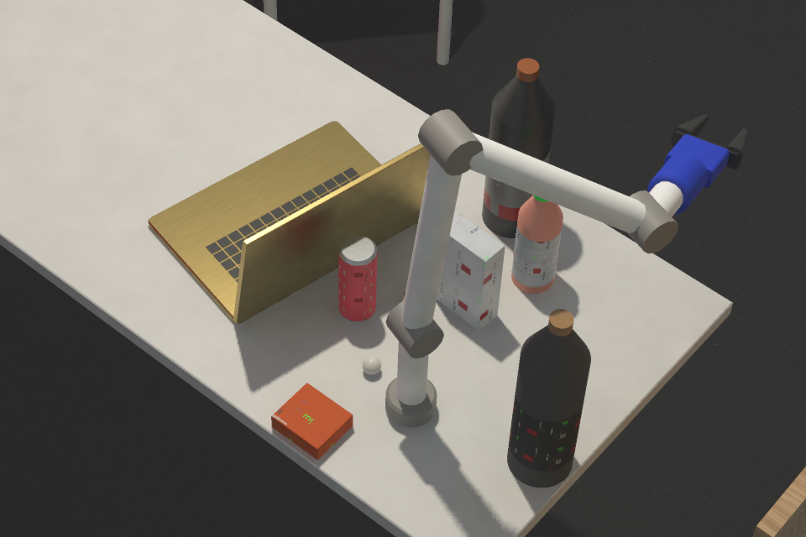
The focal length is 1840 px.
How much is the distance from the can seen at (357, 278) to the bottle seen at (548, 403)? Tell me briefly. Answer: Close to 0.37m.
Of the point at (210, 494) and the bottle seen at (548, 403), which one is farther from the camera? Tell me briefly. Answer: The point at (210, 494), by depth.
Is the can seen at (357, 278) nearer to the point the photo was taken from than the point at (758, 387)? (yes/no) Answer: Yes.
